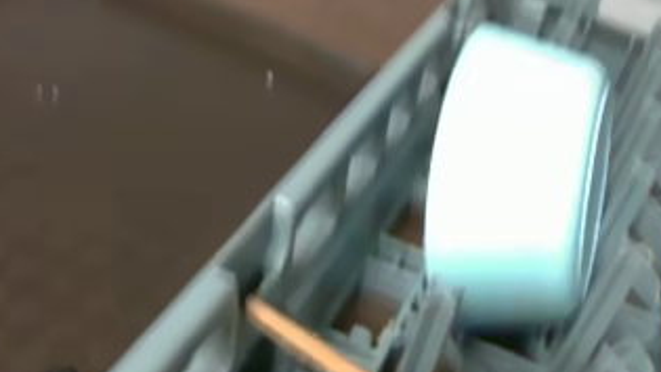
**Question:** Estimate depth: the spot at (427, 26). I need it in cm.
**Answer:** 30.8 cm.

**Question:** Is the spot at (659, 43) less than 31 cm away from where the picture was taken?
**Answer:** No.

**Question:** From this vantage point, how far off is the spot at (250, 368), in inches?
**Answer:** 8.9 in.

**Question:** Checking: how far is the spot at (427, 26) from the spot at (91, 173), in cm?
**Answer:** 17.5 cm.

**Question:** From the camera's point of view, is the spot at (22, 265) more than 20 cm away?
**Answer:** Yes.

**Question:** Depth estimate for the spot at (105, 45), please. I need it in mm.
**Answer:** 434 mm.

